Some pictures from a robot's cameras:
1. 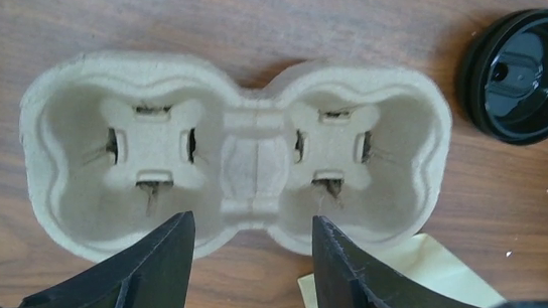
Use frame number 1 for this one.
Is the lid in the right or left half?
Right
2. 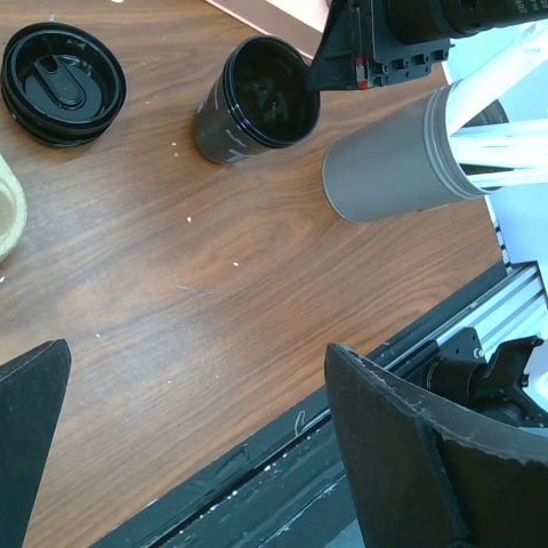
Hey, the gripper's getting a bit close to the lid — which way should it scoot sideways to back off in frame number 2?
Right
